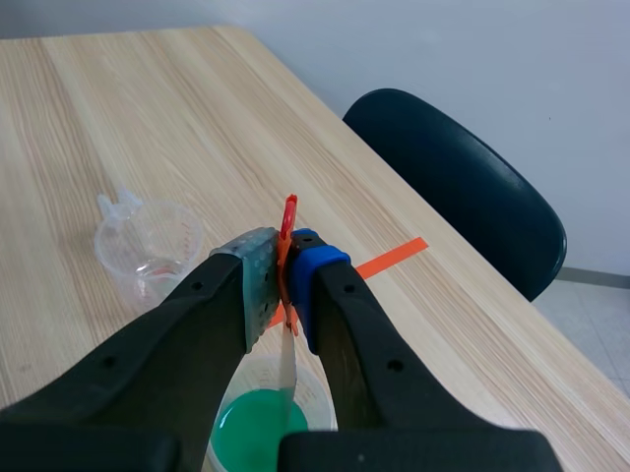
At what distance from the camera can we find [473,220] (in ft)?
1.897

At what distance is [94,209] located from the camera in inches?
18.02

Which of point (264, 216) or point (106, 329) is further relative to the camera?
point (264, 216)

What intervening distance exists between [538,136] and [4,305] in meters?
1.166

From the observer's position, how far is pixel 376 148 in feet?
2.188

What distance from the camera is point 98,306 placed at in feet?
1.263

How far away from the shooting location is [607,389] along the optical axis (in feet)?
1.453

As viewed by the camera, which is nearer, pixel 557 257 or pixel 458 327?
pixel 458 327

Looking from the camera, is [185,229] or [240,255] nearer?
[240,255]

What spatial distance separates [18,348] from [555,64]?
43.64 inches

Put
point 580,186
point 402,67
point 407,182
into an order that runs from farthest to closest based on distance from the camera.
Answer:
1. point 580,186
2. point 402,67
3. point 407,182

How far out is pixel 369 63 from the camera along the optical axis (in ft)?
2.953

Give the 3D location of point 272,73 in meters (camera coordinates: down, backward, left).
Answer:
(-0.312, -0.743, 0.095)

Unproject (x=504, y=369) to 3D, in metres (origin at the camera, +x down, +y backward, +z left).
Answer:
(0.153, -0.433, -0.208)

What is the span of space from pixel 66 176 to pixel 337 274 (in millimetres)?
510

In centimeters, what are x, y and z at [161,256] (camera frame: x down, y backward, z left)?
(2.5, -43.6, 18.0)

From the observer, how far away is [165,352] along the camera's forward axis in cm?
7.0

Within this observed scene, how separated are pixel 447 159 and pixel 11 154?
1.989 feet

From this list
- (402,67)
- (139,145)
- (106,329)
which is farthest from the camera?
(402,67)

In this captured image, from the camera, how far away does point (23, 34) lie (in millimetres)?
829

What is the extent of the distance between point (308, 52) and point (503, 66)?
0.458 metres

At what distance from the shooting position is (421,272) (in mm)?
499

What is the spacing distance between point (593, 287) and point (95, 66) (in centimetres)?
181.7
